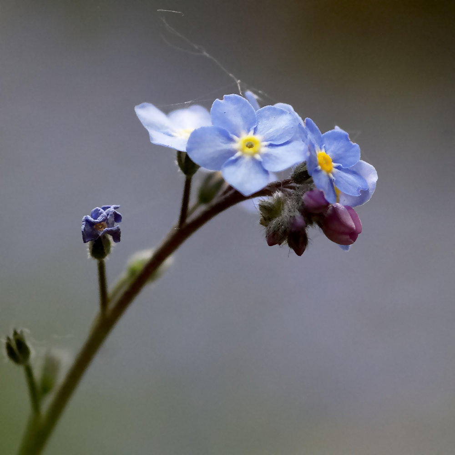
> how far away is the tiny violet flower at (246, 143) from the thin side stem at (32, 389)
Straight line: 26 millimetres.
